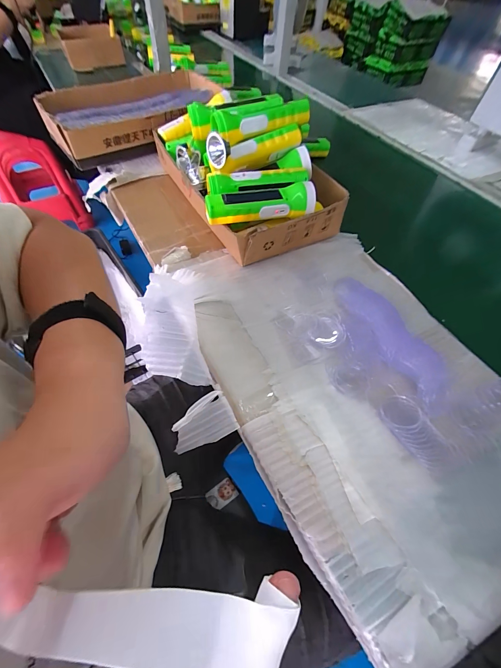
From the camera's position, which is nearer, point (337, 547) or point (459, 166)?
point (337, 547)

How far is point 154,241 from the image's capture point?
53.0 centimetres

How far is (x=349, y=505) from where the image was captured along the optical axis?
288mm

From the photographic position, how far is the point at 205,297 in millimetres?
448

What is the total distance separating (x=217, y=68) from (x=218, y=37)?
0.514 m

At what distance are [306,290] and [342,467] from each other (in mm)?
268

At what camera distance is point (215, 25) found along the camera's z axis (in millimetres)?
1345

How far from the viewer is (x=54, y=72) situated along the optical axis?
1.115m

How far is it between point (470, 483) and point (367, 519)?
126 millimetres

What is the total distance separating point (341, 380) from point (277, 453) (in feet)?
0.433

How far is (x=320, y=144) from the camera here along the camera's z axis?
0.742m

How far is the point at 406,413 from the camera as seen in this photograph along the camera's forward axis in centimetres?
34.4

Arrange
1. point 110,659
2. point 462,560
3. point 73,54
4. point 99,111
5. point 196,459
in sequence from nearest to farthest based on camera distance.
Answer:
point 110,659 < point 462,560 < point 196,459 < point 99,111 < point 73,54

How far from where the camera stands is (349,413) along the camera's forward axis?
1.151 feet

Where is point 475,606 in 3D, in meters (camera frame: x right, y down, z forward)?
(0.201, 0.246, 0.239)

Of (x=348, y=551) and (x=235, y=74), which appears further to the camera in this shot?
(x=235, y=74)

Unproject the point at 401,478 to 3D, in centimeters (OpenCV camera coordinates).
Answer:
(16.5, 16.2, 30.6)

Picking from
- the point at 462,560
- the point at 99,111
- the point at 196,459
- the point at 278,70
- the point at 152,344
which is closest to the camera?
the point at 462,560

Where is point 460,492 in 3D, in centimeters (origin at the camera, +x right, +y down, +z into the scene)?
(22.4, 17.3, 29.8)

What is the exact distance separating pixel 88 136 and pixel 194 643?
2.572ft

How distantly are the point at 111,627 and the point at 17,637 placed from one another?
0.042m

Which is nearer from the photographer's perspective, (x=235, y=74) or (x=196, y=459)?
(x=196, y=459)

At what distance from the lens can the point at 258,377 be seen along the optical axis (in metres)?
0.371
